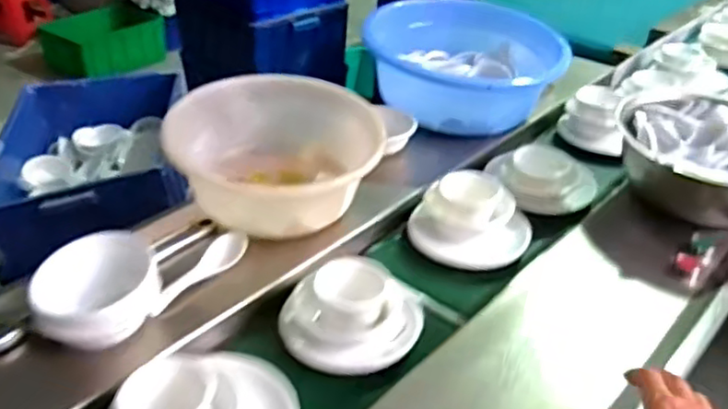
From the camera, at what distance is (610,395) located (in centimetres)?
60.4

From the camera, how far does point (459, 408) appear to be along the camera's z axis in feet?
1.965

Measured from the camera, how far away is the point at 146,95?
5.862ft

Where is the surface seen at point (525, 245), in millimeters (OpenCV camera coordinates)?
(204, 52, 828)

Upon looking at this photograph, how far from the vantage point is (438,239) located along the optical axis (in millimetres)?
843

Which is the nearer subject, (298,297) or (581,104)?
(298,297)

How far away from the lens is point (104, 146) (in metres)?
1.688

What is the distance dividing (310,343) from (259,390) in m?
0.083

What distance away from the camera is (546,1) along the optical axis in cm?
193.0

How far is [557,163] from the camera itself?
0.909m

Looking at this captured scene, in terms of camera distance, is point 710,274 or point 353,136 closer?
point 710,274

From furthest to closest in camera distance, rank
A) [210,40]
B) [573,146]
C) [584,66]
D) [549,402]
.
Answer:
[210,40]
[584,66]
[573,146]
[549,402]

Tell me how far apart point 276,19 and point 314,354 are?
5.203 feet

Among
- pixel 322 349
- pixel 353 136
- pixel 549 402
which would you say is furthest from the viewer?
pixel 353 136

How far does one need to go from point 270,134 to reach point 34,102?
1044mm

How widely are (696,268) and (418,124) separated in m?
0.422

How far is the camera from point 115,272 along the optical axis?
0.688 m

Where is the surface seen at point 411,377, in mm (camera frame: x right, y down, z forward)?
(44, 161, 611)

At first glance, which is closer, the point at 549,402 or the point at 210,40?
the point at 549,402

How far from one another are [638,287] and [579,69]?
66.6 cm

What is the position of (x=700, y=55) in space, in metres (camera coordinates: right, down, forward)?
(0.630, -0.279, 1.229)

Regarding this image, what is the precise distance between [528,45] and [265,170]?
52.4cm

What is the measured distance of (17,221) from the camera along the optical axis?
134.6 centimetres
